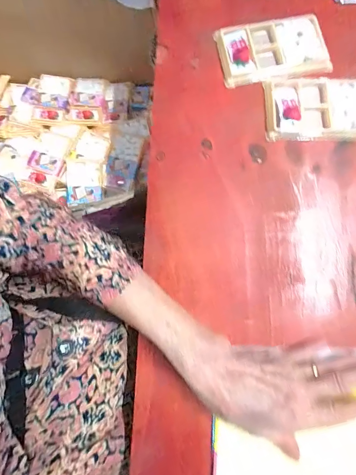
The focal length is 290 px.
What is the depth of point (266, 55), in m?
0.358
